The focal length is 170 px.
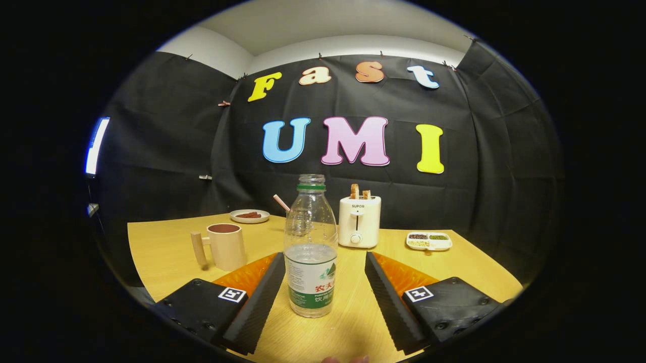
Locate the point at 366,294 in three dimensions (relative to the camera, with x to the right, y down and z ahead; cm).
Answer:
(7.1, 21.9, 23.1)

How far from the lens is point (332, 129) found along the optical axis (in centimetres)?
84.2

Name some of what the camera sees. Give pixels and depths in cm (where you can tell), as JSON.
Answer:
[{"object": "small round plate", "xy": [249, 216], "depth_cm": 73.9}, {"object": "divided white tray", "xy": [429, 241], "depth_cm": 42.7}, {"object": "clear plastic bottle", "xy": [310, 237]}, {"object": "yellow wooden table", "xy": [166, 246]}, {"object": "beige cup", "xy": [224, 246], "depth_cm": 26.2}, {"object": "striped straw", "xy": [281, 203], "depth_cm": 58.3}]

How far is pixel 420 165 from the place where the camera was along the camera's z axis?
714 millimetres

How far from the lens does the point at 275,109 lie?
0.960 meters

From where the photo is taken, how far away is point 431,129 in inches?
27.22

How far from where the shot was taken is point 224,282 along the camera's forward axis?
0.254 feet

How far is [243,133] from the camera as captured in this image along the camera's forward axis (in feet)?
3.392

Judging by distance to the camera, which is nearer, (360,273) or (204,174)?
(360,273)

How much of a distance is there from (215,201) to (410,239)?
4.328 ft

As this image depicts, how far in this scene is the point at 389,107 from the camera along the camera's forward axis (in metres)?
0.755

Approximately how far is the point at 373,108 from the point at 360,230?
732mm

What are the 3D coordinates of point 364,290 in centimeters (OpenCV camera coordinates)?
(7.0, 21.9, 24.5)

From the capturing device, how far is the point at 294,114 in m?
0.916

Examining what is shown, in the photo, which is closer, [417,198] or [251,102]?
[417,198]

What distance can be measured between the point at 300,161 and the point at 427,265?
31.82 inches

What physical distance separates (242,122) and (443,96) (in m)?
1.399
